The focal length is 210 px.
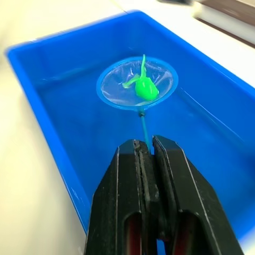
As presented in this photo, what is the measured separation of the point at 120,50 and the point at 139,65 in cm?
14.0

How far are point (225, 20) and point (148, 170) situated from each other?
418 mm

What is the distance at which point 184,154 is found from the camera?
0.234ft

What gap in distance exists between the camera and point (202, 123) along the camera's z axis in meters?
0.239

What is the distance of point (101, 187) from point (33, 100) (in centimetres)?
16.5

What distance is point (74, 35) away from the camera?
10.37 inches

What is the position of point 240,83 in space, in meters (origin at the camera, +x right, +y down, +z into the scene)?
(0.109, -0.043, 0.196)

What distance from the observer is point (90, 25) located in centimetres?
27.0

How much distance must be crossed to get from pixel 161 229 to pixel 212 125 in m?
0.196

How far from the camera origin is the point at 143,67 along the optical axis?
0.185m

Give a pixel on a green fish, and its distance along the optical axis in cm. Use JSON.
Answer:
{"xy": [145, 89], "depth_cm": 17.5}

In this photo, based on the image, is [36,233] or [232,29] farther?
[232,29]

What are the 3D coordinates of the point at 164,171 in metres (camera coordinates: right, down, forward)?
(0.012, 0.014, 0.066)

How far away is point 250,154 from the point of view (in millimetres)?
207

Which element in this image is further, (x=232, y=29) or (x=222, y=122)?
(x=232, y=29)

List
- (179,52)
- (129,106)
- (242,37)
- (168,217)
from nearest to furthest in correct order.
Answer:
1. (168,217)
2. (129,106)
3. (179,52)
4. (242,37)

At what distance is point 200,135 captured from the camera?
0.230 m

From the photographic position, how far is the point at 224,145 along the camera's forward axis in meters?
0.221
